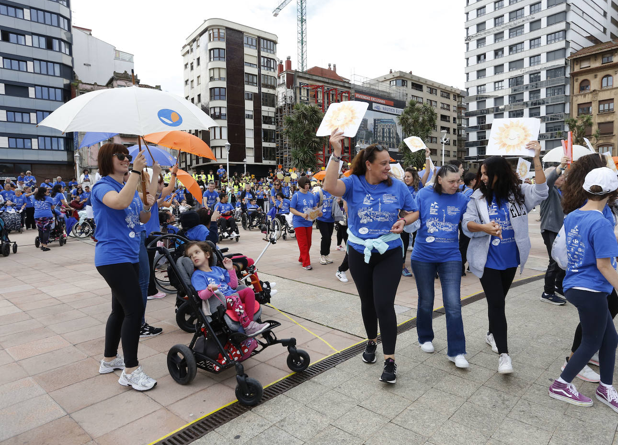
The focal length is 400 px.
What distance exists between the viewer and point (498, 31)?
197 feet

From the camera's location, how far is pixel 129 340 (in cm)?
327

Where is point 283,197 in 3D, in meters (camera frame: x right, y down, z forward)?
(-0.96, -0.96, 15.39)

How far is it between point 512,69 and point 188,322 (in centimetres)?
6684

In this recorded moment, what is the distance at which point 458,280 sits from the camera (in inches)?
145

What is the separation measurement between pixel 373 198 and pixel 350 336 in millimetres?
1863

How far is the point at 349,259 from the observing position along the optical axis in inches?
138

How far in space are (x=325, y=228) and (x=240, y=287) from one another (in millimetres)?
4479

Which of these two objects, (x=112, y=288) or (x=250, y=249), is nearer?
(x=112, y=288)

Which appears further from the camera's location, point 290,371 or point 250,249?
point 250,249

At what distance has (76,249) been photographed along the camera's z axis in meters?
11.8

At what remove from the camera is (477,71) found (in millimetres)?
63365

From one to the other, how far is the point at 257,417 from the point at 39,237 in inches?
456

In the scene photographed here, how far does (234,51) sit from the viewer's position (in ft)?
165

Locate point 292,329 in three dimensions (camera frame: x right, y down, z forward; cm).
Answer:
(-19, 126, 471)

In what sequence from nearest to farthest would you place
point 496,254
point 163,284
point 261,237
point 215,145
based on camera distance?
1. point 496,254
2. point 163,284
3. point 261,237
4. point 215,145

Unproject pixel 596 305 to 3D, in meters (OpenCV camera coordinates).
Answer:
(2.04, 0.59, 2.84)

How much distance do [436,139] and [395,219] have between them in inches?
3201

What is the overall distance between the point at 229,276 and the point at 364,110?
211 centimetres

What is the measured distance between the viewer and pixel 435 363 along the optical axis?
12.3ft

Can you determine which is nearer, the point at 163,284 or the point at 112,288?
the point at 112,288

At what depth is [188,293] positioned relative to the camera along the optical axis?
3406 mm

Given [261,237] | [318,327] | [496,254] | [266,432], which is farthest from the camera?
[261,237]
